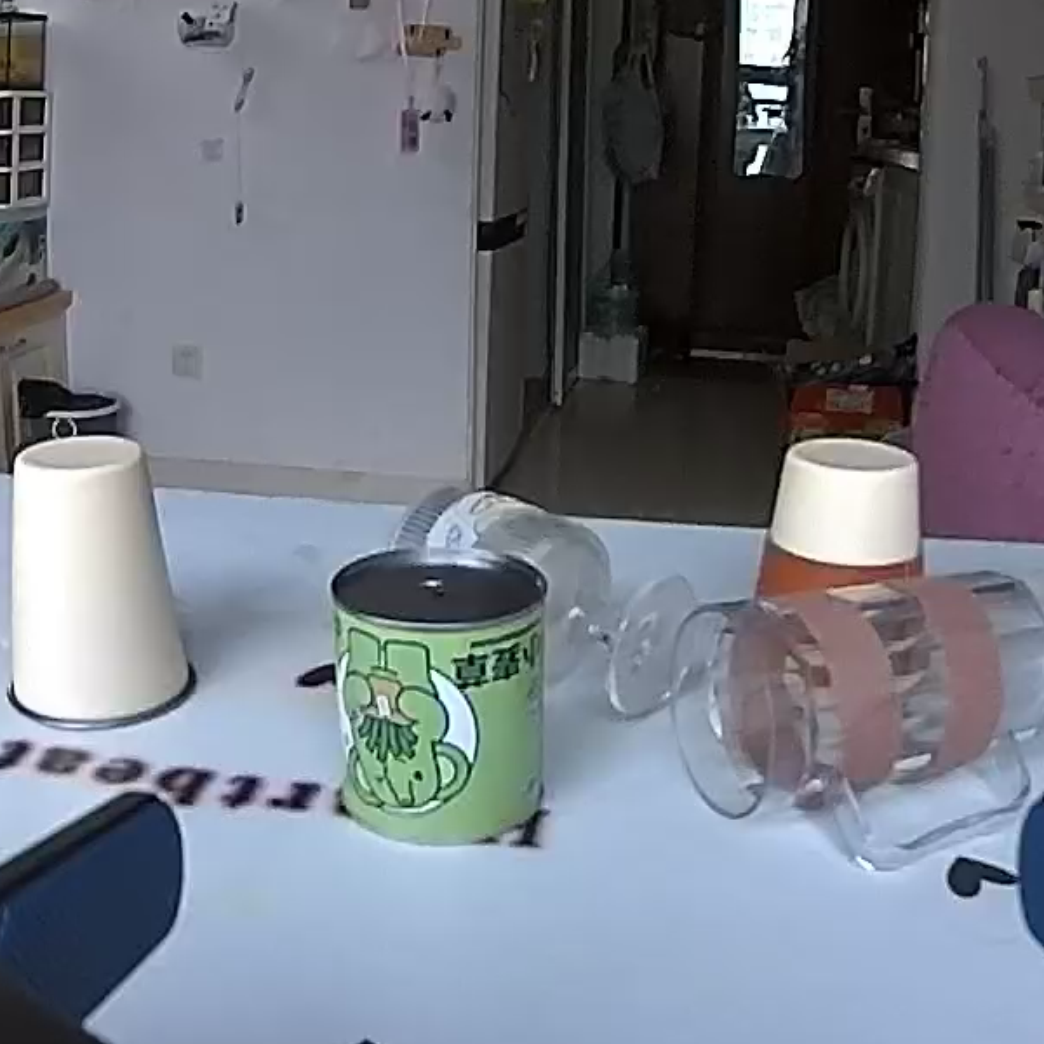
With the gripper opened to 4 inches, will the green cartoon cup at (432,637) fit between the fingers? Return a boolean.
true
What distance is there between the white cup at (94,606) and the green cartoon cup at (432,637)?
6.5 inches
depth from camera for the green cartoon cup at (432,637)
15.8 inches
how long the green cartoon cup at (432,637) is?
3.9 inches
